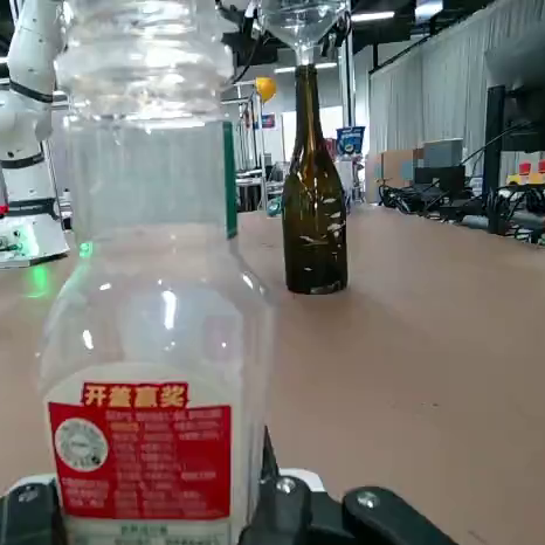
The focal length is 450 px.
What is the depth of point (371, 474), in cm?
25.7
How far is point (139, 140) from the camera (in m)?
0.100
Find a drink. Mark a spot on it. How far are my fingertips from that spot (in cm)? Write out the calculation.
Where the fingertips would meet: pixel (182, 441), depth ≈ 15.6 cm
Drink: pixel (314, 215), depth ≈ 59.6 cm
Ahead = object depth - fingertip depth = 59.6 - 15.6 = 44.0 cm
Right of the fingertips ≈ 14.9 cm
Down from the fingertips ≈ -14.3 cm
Total distance = √(ahead² + right² + down²) = √(44.0² + 14.9² + (-14.3)²) = 48.6 cm
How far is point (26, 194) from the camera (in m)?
1.070
